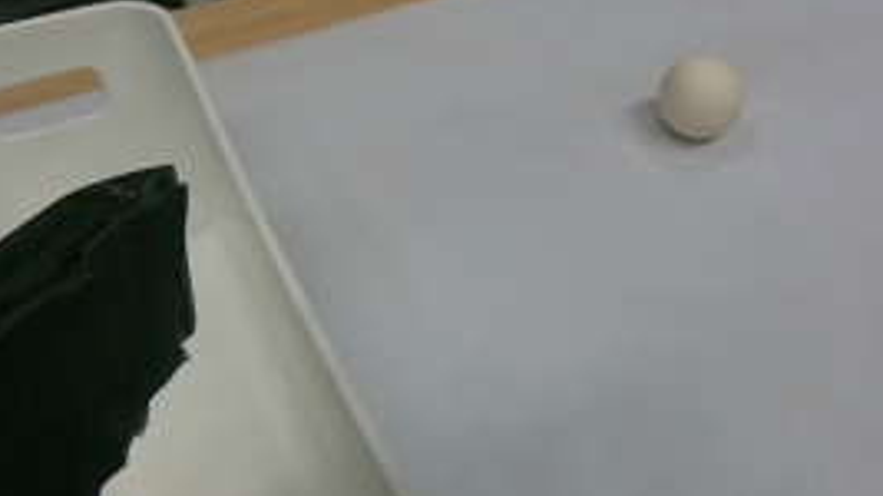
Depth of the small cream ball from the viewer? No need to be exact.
33 cm.
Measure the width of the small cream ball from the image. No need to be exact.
4 cm.
